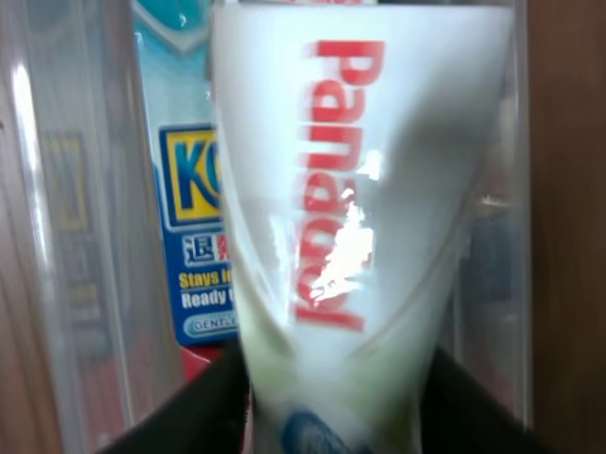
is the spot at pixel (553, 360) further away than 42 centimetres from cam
No.
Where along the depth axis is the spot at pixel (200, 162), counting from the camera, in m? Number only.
0.164
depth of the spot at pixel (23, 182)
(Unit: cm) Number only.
18.7
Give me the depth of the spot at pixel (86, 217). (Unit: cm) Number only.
19.2
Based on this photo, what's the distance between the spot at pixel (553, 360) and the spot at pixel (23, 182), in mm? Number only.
301
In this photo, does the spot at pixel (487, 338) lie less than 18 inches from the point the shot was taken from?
Yes.
